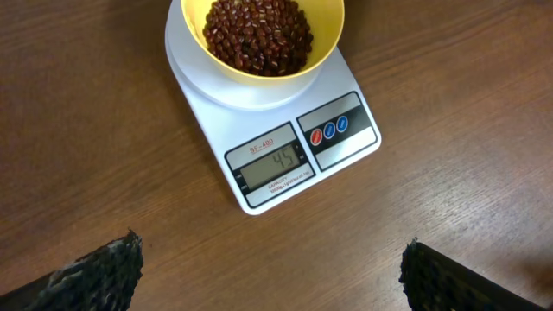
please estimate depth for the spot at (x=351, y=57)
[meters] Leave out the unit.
0.302
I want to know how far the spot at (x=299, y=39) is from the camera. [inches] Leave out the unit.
9.6
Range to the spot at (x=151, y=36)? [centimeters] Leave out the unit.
27.1
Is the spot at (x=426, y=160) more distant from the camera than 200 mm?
Yes
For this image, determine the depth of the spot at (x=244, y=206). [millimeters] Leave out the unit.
246
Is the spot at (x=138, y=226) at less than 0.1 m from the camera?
No
